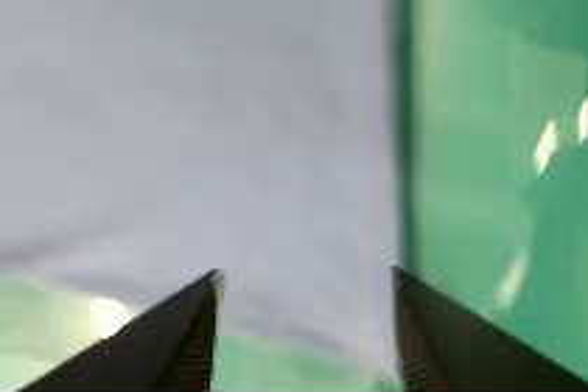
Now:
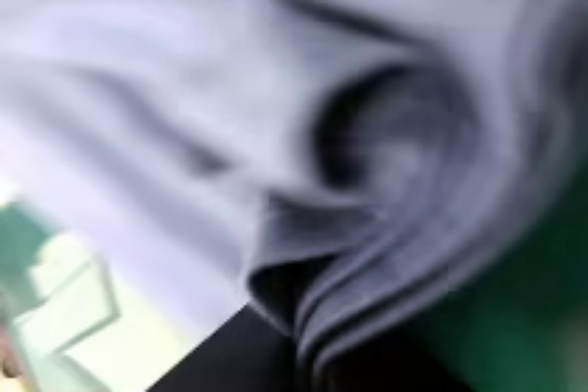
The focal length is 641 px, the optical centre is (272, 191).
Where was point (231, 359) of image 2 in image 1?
on the gripper
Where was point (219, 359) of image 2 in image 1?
on the gripper
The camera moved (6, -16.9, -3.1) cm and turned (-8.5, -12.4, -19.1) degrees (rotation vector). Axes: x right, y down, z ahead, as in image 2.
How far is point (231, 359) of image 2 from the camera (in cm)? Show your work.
In image 1: it moves with the camera, so can't triangulate
Depth by eye ≈ 11.4 cm
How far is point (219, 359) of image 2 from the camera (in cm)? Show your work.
In image 1: it moves with the camera, so can't triangulate
Depth by eye ≈ 11.4 cm
